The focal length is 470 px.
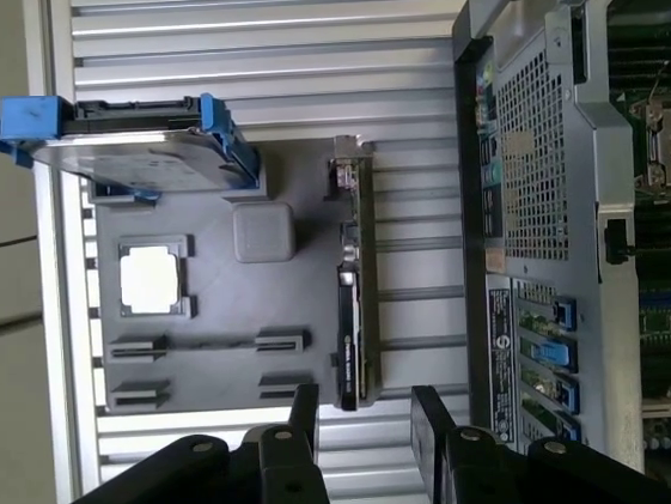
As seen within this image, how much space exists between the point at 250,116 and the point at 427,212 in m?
0.16

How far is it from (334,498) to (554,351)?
0.23 metres

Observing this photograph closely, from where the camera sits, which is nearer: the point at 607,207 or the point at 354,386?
the point at 607,207

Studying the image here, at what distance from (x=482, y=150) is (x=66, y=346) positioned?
359mm

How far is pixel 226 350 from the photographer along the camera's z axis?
368 mm

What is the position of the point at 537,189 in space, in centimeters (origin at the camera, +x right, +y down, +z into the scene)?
(11.3, -3.5, 26.4)

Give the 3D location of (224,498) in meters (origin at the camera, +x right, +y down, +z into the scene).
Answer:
(-0.024, 0.053, 0.101)

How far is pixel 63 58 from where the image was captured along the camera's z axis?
14.56 inches

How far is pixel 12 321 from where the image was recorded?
0.57 meters

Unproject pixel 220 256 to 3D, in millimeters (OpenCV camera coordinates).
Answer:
(-89, 4, 366)

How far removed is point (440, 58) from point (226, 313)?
261mm

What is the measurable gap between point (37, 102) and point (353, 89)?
0.23 metres

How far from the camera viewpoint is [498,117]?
1.033 feet

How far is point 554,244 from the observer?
247 millimetres

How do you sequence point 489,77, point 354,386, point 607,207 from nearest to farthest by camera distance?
1. point 607,207
2. point 354,386
3. point 489,77

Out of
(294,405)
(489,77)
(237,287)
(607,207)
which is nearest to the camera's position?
(294,405)

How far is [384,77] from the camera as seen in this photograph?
37.4cm

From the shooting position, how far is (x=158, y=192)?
36.1cm

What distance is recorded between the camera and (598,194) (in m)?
0.20

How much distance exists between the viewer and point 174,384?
0.37 meters

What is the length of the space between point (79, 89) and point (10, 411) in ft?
3.85

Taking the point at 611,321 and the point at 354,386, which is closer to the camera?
the point at 611,321

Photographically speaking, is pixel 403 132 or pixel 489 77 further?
pixel 403 132
